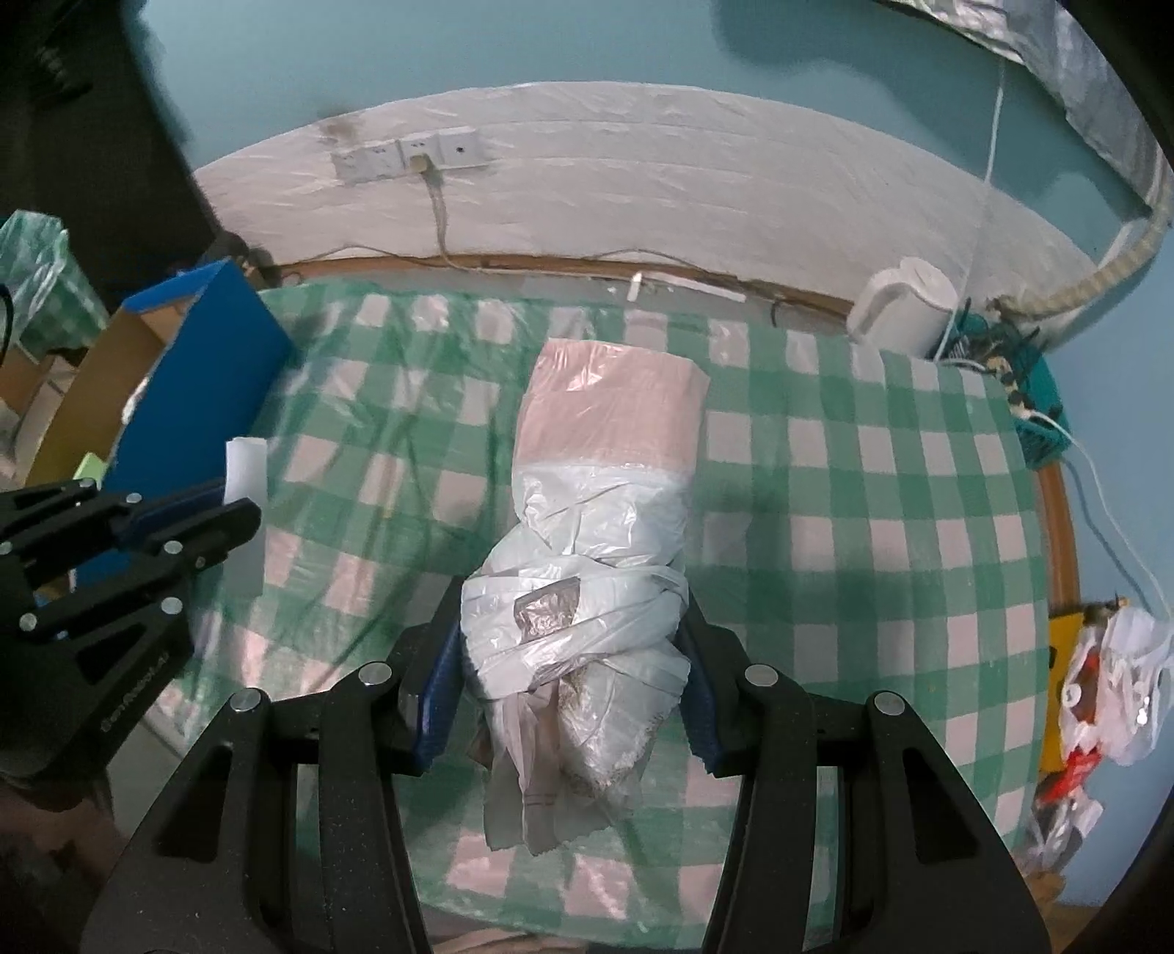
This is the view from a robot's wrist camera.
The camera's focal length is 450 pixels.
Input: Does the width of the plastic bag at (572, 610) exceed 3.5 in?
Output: No.
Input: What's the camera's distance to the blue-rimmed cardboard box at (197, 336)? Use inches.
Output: Estimated at 9.2 in.
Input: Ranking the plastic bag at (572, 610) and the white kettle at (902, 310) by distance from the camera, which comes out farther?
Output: The white kettle.
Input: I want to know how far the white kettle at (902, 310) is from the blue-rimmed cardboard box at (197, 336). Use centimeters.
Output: Close to 86.0 cm.
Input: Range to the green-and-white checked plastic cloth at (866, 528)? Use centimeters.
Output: It's about 24.8 cm away.
